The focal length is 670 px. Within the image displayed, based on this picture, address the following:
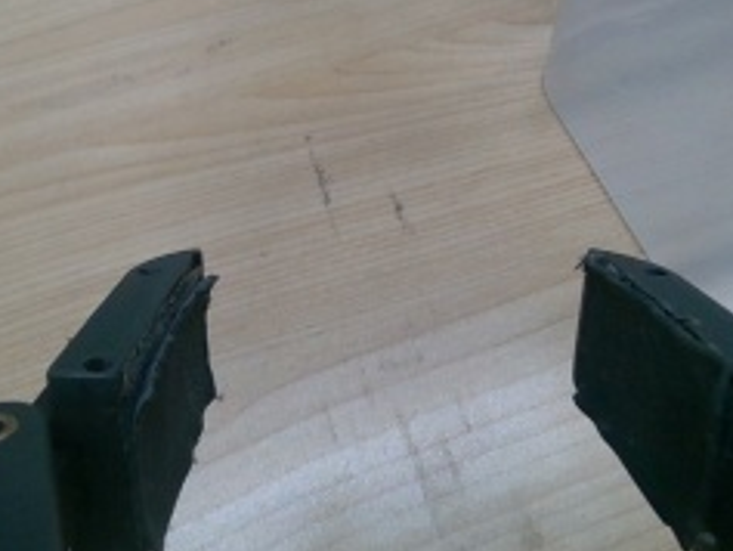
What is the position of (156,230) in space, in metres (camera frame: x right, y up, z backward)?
(-0.069, 0.015, -0.216)

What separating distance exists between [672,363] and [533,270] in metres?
0.123

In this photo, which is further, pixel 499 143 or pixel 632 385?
pixel 499 143

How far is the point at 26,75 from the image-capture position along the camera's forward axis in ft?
0.820

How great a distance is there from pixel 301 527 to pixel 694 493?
11.7 cm

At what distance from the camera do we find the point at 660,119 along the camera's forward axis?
0.582 ft

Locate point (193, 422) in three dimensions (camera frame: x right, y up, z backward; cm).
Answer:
(-2.4, -2.0, -9.3)

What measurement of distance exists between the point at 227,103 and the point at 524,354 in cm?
13.5

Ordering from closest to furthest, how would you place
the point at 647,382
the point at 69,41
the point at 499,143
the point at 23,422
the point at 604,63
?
the point at 23,422
the point at 647,382
the point at 604,63
the point at 499,143
the point at 69,41

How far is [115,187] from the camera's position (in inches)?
8.84

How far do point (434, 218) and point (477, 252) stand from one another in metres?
0.018

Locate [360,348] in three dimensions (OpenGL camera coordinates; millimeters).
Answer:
(-2, -21, -196)

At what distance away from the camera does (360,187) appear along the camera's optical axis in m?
0.220

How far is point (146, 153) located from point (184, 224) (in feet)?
0.113

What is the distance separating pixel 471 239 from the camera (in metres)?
0.210

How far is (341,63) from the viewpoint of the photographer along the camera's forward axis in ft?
0.802

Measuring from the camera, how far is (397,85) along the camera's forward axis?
0.238 meters

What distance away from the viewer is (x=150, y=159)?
0.752 feet

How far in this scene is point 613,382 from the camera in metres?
0.096

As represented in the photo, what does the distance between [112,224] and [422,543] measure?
137 millimetres

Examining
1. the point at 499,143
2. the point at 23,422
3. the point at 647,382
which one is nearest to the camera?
the point at 23,422

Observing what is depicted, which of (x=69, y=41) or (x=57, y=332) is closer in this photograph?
(x=57, y=332)

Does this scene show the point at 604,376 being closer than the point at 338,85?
Yes
